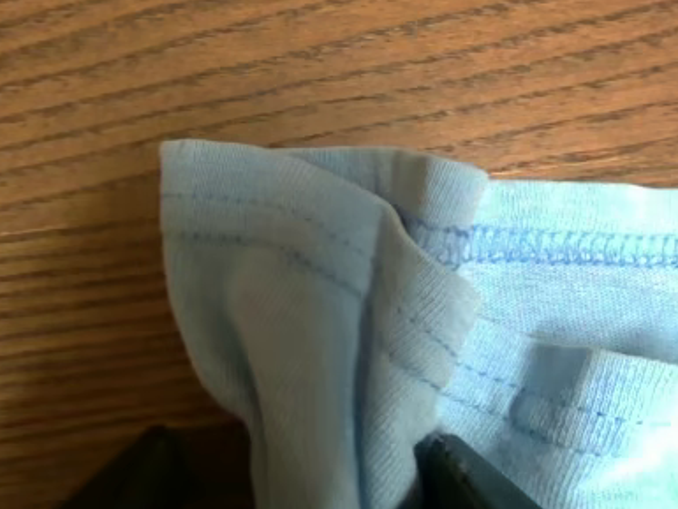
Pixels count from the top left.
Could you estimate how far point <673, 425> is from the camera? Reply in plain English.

Seen from the camera, point <673, 425> lies at a depth of 9.8 centimeters.

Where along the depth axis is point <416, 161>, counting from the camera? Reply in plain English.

The z-distance from the camera to point <416, 161> is 9.9 centimeters.

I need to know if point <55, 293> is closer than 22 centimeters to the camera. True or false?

True.

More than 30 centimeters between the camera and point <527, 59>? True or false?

False.

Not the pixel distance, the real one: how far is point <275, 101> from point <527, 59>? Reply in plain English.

Going straight from point <275, 101> to point <527, 59> covers 4.7 centimeters.

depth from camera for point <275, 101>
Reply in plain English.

The camera is separated from point <275, 101> by 10.4 centimeters.

